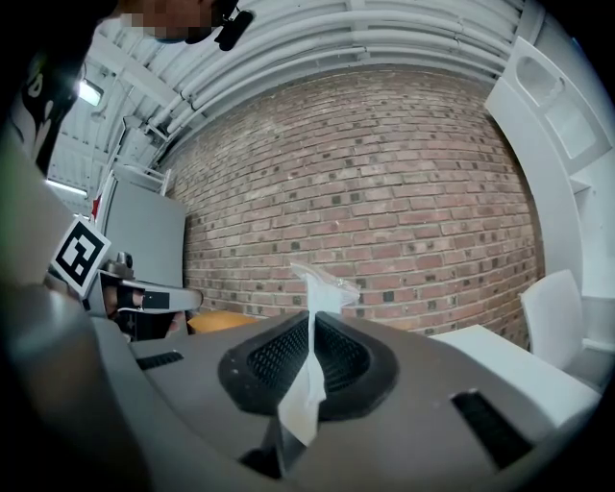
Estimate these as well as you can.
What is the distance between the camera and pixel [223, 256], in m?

0.743 m

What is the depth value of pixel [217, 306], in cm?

71.9 cm

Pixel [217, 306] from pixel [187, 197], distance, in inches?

35.6 in

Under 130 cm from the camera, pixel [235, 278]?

Yes

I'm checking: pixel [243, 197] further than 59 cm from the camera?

Yes

